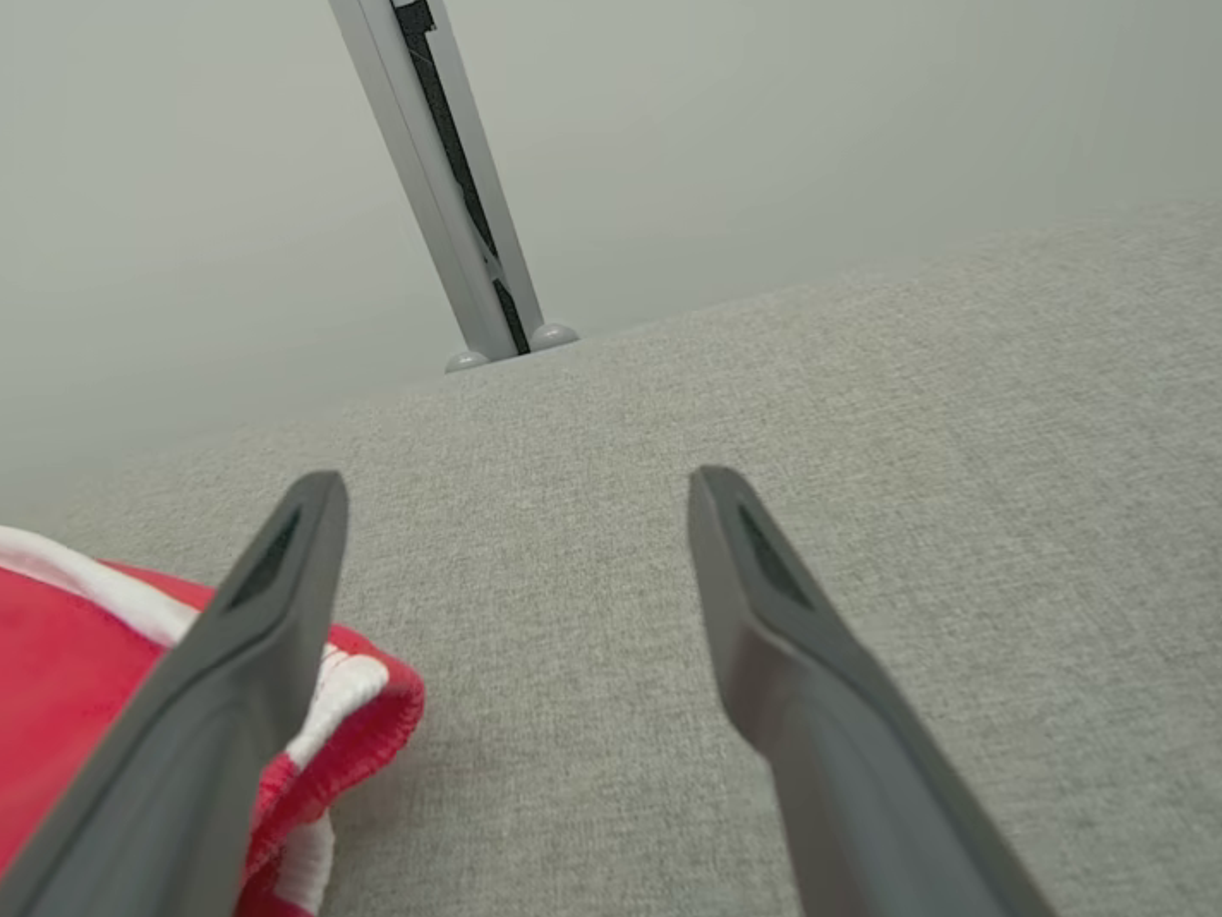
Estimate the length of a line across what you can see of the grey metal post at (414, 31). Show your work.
True size ≈ 7.1 cm
Edge pixels: (350, 55), (450, 19)
Size in the image = √((450 - 350)² + (55 - 19)²) = 106 px
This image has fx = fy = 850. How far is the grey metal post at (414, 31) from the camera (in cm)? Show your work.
Distance = focal length · true size / size in the image = 850 · 7.1 / 106 = 56.9 cm
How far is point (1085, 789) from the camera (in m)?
0.144
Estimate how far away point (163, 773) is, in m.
0.066
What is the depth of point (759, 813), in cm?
15.7
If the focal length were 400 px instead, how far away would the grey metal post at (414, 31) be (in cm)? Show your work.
Distance = focal length · true size / size in the image = 400 · 7.1 / 106 = 26.8 cm
